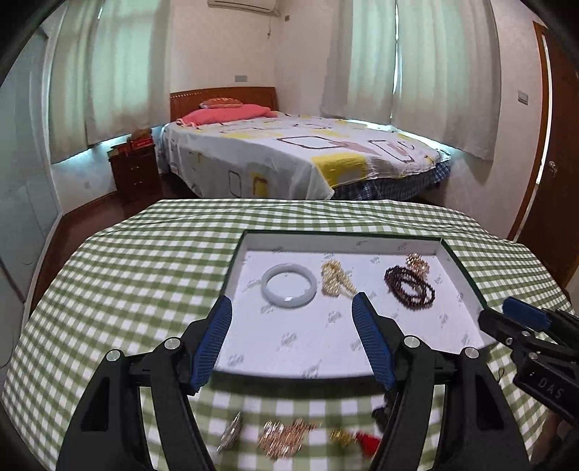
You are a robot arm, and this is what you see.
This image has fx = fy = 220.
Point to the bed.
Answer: [290, 156]
